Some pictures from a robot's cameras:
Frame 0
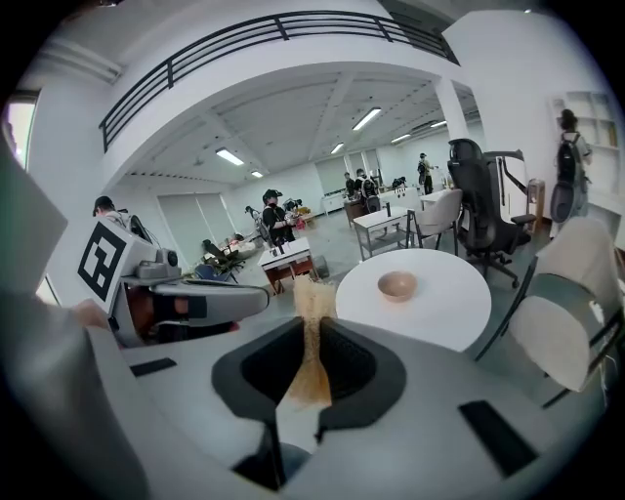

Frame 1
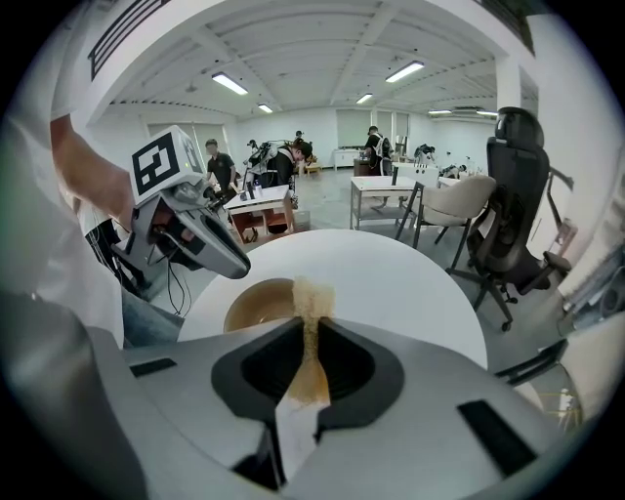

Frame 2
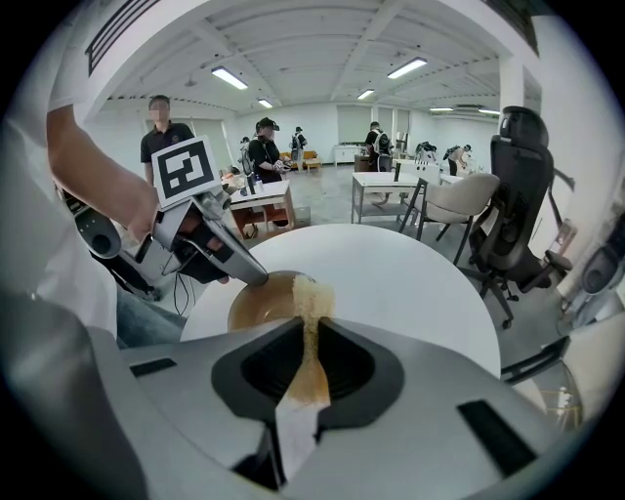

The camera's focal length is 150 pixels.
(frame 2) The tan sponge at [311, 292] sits 0.11 m from the camera.
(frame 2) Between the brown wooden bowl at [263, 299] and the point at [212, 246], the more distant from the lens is the brown wooden bowl at [263, 299].
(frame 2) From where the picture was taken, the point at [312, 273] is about 0.27 m away.
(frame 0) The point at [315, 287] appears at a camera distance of 0.11 m.
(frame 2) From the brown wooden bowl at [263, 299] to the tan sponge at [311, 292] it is 0.10 m.
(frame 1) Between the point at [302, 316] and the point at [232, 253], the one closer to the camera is the point at [302, 316].
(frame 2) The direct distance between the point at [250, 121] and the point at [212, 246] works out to 6.36 m.
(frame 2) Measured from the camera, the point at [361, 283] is 0.23 m away.
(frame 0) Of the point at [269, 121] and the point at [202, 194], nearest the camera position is the point at [269, 121].
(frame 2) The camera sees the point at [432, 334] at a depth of 0.15 m.
